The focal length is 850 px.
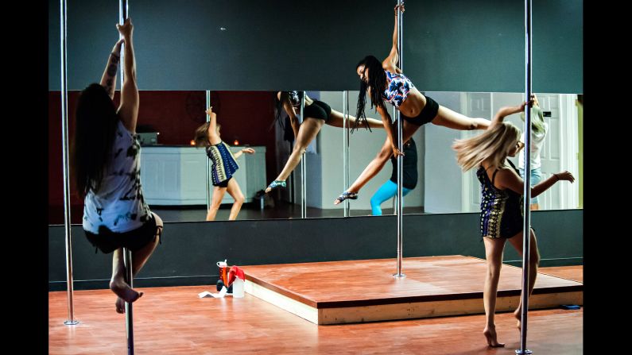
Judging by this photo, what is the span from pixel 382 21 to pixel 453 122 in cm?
217

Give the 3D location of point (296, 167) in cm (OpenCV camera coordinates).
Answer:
(-21, -11, 911)

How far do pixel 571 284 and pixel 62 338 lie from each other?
444 centimetres

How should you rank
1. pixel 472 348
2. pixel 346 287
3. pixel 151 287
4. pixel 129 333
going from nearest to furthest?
pixel 129 333, pixel 472 348, pixel 346 287, pixel 151 287

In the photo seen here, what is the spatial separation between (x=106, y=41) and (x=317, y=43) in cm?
226

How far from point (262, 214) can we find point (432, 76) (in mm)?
2547

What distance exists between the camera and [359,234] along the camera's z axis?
31.1ft

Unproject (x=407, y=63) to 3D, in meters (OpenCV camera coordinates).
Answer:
(1.04, -1.30, 9.66)

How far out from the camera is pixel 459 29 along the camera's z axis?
32.3 ft

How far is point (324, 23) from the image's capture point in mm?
9344

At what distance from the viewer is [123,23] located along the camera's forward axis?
4.38 m

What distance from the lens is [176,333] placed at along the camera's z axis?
263 inches

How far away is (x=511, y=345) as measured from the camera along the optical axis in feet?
20.3

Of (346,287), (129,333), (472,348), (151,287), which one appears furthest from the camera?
(151,287)

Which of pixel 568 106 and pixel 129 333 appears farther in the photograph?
pixel 568 106

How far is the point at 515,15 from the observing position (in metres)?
10.0

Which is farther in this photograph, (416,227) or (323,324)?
(416,227)

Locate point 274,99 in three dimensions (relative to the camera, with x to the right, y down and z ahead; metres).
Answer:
(-0.44, -0.83, 9.05)

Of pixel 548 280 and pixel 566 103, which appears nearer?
pixel 548 280

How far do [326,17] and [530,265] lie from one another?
174 inches

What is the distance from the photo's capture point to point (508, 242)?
9.85 m

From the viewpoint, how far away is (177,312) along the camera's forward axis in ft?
24.9

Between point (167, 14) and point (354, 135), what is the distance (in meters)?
2.38
